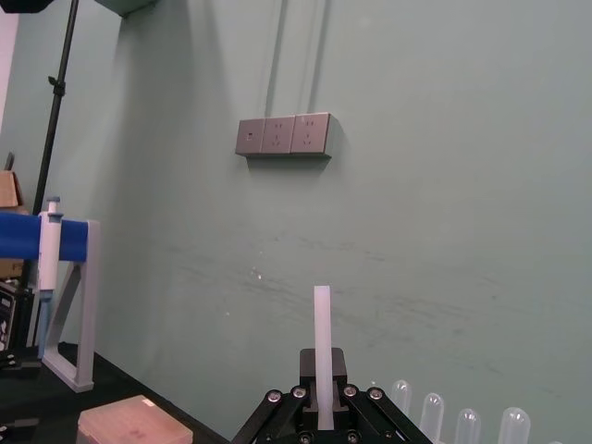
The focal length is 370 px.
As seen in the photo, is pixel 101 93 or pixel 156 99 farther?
pixel 101 93

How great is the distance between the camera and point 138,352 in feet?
3.701

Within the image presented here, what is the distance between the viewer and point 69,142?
5.212 ft

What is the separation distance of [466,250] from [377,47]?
1.494ft

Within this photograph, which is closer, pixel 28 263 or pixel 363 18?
pixel 363 18

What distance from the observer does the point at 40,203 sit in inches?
41.63

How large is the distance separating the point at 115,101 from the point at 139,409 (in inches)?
50.09

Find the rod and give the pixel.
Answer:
[322, 342]

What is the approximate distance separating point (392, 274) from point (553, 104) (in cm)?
38.0

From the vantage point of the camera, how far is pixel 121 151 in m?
1.321

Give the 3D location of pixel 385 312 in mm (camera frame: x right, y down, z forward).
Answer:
(162, 160, 689)

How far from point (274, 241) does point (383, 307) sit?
301 millimetres

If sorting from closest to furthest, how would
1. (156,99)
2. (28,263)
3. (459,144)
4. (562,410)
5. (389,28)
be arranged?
1. (562,410)
2. (459,144)
3. (389,28)
4. (28,263)
5. (156,99)

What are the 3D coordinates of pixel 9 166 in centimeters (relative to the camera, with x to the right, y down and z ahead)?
(-163.2, -34.9, 203.0)

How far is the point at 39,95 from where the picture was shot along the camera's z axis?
1.878 m

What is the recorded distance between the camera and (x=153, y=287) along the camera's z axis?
1.119 metres

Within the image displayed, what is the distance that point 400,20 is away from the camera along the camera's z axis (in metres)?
0.735

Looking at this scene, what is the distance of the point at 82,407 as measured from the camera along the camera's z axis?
549mm
